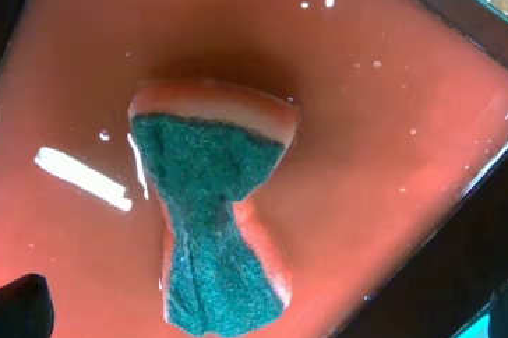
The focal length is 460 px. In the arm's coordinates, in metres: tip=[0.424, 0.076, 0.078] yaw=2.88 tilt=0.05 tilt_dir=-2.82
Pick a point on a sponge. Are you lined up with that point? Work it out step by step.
Sponge: pixel (212, 129)
Where the gripper would land: (263, 174)
Offset right in the image ≈ -0.015 m
Offset up in the image ≈ 0.016 m
Image right, in the arm's axes = (cos(yaw), sin(yaw)) = (cos(2.88), sin(2.88)) = (-0.966, 0.259)
Image up, in the arm's axes = (-sin(yaw), cos(yaw)) = (-0.259, -0.966)
Move = offset right · image right + offset up · image up = -0.015 · (-0.966, 0.259) + 0.016 · (-0.259, -0.966) = (0.010, -0.019) m
Target = tip + move = (0.424, 0.076) + (0.010, -0.019) = (0.434, 0.057) m
Distance to move = √(0.010² + (-0.019)²) = 0.021 m
Lined up (within 0.02 m)? 0.021 ≥ 0.02, so no
